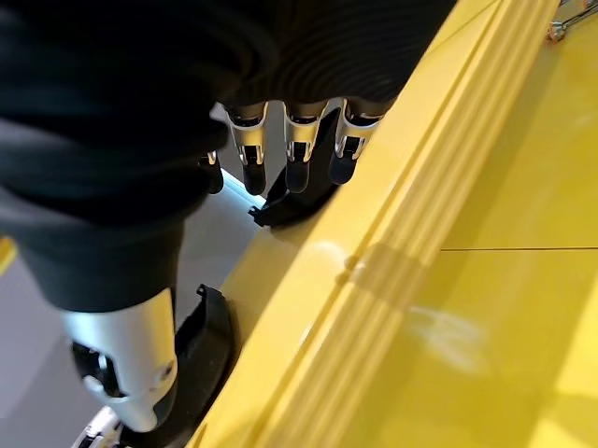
Weighing the spot at pixel (88, 328) against the spot at pixel (305, 415) for camera distance, the nearer is the spot at pixel (88, 328).
The camera is separated from the spot at pixel (321, 403) by 0.151 metres.
Along the camera's viewing axis, the spot at pixel (152, 343) is 0.076 metres out.
Between the spot at pixel (463, 138) and the spot at pixel (313, 430), the greater distance from the camera belongs to the spot at pixel (463, 138).
